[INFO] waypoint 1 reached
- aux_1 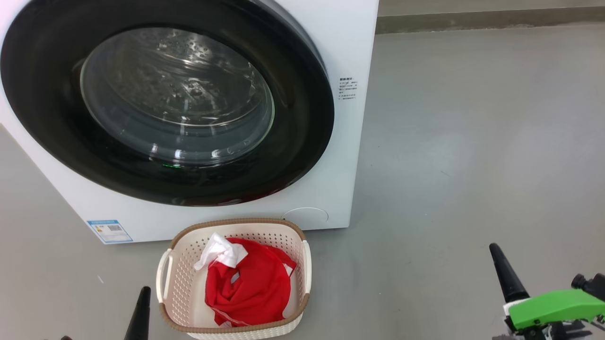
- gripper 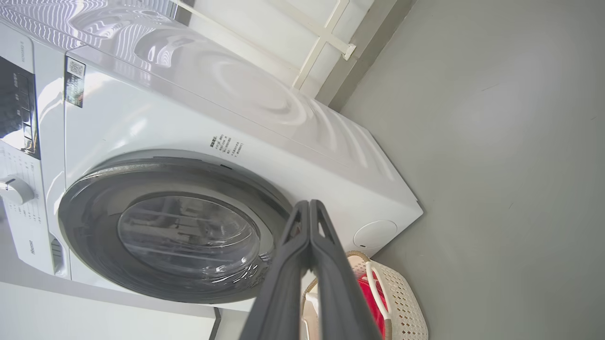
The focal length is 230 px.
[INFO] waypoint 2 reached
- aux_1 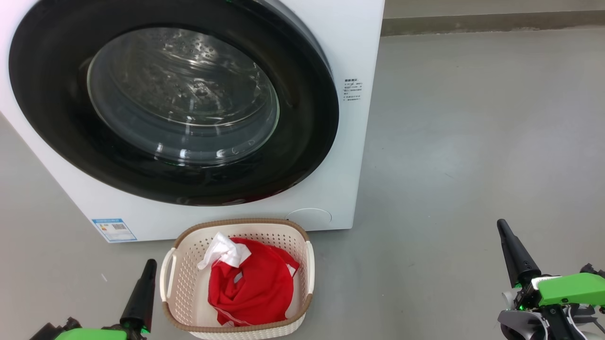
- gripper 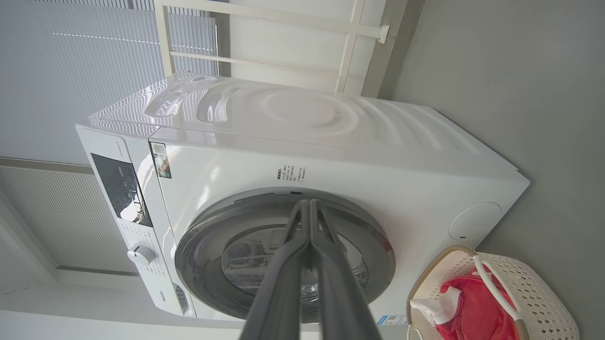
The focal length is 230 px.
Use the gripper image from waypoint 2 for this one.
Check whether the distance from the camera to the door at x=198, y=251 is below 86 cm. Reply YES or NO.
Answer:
YES
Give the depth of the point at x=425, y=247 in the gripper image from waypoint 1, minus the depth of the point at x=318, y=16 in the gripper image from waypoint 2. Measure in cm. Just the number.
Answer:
-49.9
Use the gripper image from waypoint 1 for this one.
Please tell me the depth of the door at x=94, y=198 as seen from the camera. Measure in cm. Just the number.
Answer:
36.7
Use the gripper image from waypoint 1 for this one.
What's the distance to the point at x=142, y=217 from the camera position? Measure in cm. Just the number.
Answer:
46.6
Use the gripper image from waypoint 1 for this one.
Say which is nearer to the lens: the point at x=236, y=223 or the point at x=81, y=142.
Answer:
point at x=81, y=142
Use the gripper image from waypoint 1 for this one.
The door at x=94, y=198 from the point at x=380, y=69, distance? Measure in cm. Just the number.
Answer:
103.9
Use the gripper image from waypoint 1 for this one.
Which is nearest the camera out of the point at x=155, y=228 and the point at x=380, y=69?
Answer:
point at x=155, y=228
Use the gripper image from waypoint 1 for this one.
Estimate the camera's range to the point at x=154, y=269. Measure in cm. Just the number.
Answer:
55.7
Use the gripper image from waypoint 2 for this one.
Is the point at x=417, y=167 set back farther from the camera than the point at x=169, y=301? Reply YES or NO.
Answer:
NO
